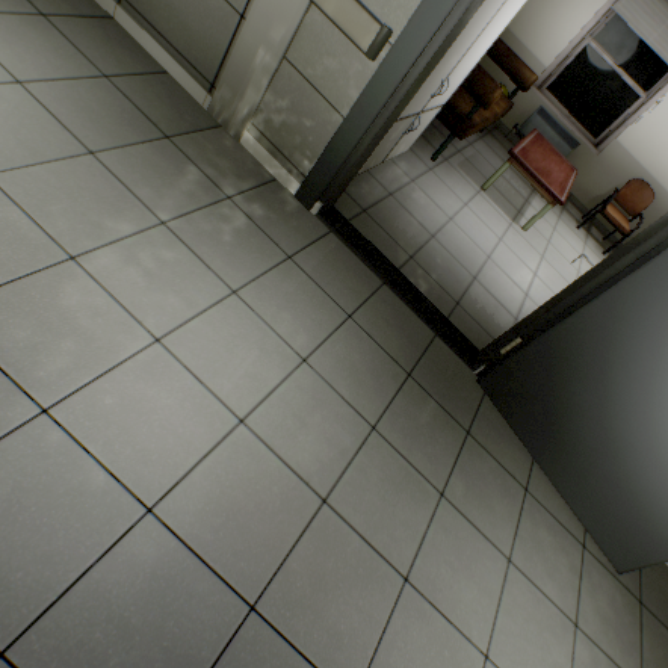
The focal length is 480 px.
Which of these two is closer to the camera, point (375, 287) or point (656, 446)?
point (656, 446)

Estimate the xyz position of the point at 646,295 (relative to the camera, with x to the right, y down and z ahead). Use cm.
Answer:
(161, -20, 232)

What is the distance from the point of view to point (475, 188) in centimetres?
509

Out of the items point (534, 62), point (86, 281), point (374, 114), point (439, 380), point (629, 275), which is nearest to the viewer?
point (86, 281)

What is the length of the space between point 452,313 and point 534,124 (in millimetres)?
4598

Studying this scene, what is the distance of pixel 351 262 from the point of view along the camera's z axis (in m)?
3.20

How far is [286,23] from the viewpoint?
107 inches

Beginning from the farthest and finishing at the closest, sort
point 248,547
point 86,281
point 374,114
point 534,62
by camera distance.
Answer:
point 534,62 → point 374,114 → point 86,281 → point 248,547

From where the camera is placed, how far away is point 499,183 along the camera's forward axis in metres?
5.59

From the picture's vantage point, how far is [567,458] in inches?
113

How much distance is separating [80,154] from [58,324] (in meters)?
1.01

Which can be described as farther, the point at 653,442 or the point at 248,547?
the point at 653,442

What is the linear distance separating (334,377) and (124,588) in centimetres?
128

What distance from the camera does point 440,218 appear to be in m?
4.24

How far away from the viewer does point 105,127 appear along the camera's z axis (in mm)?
2711

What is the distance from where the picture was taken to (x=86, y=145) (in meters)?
2.58

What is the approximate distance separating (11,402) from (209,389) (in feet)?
2.22

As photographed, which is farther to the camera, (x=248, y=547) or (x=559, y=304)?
(x=559, y=304)

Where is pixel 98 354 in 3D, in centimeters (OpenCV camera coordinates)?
(-91, 7, 203)

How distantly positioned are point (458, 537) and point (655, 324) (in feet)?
4.87

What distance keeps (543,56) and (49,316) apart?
684 cm

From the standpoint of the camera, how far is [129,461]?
187cm

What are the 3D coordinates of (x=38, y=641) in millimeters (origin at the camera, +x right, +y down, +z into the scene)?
(-812, 855, 1501)
